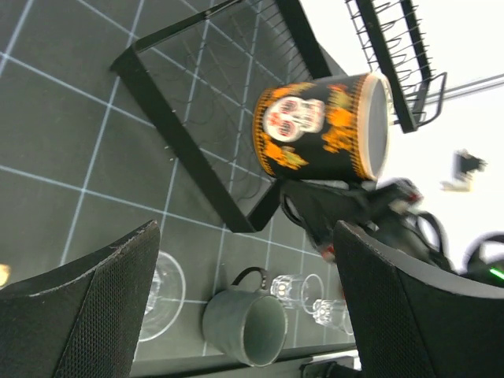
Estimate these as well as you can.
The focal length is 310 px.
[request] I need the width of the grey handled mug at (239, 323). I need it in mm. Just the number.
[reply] 99
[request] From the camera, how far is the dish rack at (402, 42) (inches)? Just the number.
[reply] 21.1
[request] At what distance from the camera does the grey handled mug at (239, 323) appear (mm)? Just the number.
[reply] 377
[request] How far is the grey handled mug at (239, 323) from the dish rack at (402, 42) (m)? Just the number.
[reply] 0.528
